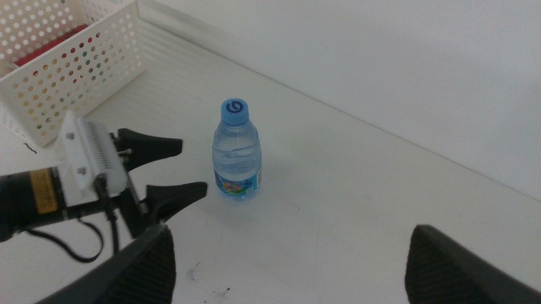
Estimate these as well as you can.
The forward offset of the bottle located at (235, 143) from the gripper's fingertips along the gripper's pointing direction is 33.4 cm.
Laterally, the bottle located at (235, 143) lies away from the gripper tips by 5.0 cm left.
